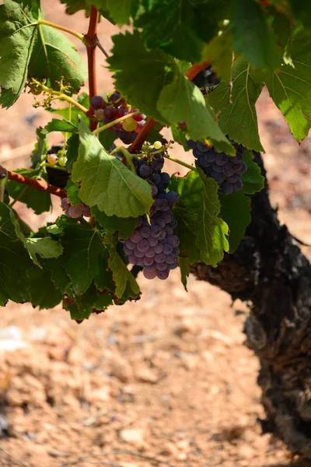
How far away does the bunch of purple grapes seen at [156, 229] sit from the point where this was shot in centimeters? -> 114 cm
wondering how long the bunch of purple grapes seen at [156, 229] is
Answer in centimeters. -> 16 cm
